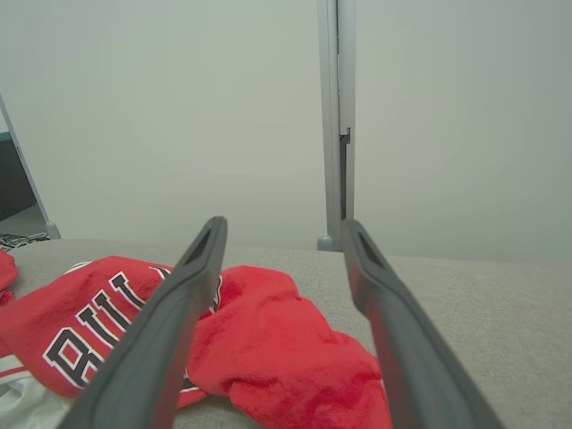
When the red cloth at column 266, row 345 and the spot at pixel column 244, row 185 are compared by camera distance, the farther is the spot at pixel column 244, row 185.
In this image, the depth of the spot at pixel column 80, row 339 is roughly 21.3 cm.
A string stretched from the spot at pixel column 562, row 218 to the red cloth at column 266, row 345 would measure 66.5 cm.
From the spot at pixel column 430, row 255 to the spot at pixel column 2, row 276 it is 77.4 cm.
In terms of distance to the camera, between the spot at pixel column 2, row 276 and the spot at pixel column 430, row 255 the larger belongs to the spot at pixel column 430, row 255.
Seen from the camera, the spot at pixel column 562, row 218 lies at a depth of 55.4 cm.
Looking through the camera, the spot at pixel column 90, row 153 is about 82.6 cm away.
